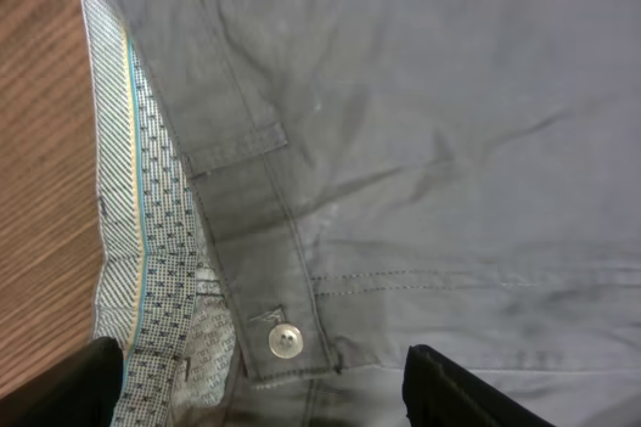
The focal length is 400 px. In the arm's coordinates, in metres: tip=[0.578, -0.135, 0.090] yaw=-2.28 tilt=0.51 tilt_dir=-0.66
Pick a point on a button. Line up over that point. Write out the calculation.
Button: pixel (286, 341)
Spot straight below the gripper: (268, 302)
Offset right in the picture ~ 0.009 m
Offset up in the picture ~ -0.018 m
Picture right, in the arm's axes = (cos(yaw), sin(yaw)) = (cos(-2.28), sin(-2.28)) = (-0.651, -0.759)
Picture up, in the arm's axes = (-sin(yaw), cos(yaw)) = (0.759, -0.651)
Move = offset right * picture right + offset up * picture up = 0.009 * (-0.651, -0.759) + (-0.018) * (0.759, -0.651) = (-0.020, 0.005) m
Target = tip + move = (0.578, -0.135) + (-0.020, 0.005) = (0.558, -0.130) m
Distance to move = sqrt((-0.020)**2 + 0.005**2) = 0.021 m
Lined up before moving (within 0.02 m)? 0.021 >= 0.02, so no
